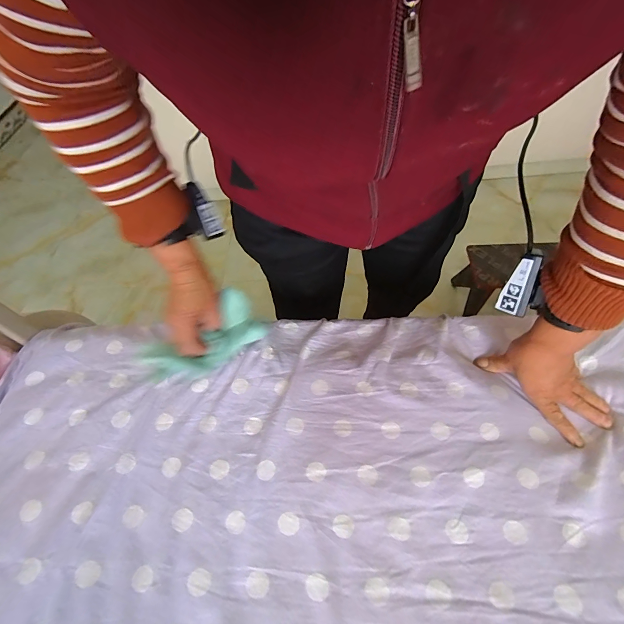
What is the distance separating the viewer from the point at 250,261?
1273 mm

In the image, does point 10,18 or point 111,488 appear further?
point 111,488

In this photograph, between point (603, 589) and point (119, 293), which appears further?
point (119, 293)

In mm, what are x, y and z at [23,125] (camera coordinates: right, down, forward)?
(-1698, -1096, 1891)

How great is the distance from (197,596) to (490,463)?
0.33m

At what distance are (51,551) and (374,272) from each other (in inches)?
24.53

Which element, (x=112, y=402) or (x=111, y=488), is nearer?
(x=111, y=488)

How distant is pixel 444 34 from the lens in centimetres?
12.4

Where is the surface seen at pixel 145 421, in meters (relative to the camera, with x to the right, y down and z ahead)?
(-0.205, 0.134, 0.395)

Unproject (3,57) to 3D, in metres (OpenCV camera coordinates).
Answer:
(-0.218, -0.180, 0.227)

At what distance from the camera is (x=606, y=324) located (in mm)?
291

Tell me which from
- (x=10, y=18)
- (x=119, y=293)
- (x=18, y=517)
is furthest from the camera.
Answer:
(x=119, y=293)

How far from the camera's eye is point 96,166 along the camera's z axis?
0.29 m

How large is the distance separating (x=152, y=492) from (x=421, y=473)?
0.980 ft

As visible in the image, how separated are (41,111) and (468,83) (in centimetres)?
31.2

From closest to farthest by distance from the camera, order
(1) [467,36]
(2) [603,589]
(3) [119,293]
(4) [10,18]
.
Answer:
(1) [467,36]
(4) [10,18]
(2) [603,589]
(3) [119,293]

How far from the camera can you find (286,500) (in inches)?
13.67

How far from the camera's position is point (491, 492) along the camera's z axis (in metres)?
0.34

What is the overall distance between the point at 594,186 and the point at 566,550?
33.5cm

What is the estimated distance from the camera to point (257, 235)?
46.3cm

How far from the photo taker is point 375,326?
0.47 m

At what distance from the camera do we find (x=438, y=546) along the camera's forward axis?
32.3 cm

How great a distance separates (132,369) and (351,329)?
0.31 metres
